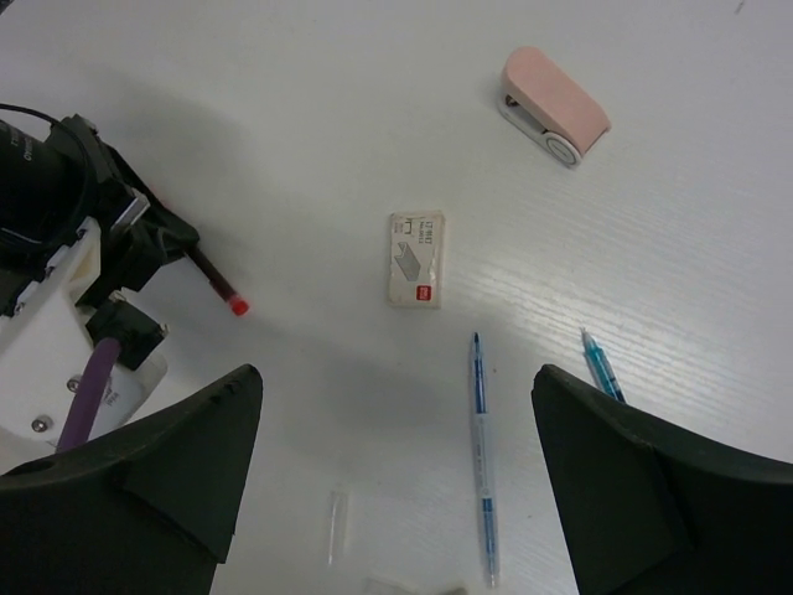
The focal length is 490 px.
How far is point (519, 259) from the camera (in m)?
0.282
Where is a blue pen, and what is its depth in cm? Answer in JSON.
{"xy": [482, 459], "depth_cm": 27.9}
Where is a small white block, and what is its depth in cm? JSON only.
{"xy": [415, 258], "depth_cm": 27.9}
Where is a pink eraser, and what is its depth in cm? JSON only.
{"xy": [554, 105], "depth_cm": 25.0}
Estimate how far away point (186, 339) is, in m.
0.318
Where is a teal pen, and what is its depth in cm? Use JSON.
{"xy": [601, 366], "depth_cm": 26.8}
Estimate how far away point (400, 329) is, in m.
0.293
